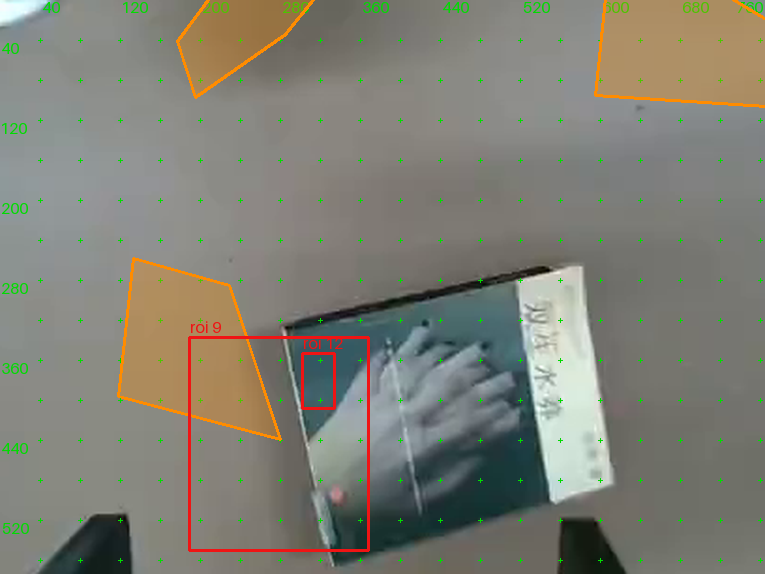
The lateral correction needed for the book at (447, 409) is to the right.
